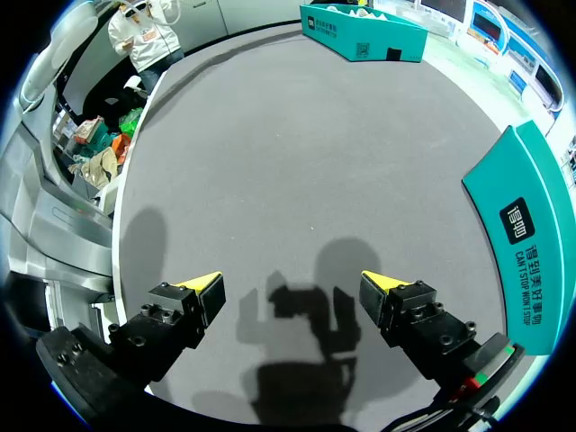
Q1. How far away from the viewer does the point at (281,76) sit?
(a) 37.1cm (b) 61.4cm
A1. a

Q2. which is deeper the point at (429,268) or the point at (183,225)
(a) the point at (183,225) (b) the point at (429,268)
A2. a

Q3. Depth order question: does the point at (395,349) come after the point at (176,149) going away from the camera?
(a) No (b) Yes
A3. a

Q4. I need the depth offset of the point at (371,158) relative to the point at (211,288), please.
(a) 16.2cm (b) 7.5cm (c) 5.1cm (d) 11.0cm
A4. a

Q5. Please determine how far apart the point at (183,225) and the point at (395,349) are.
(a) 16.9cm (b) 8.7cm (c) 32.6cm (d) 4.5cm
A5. c

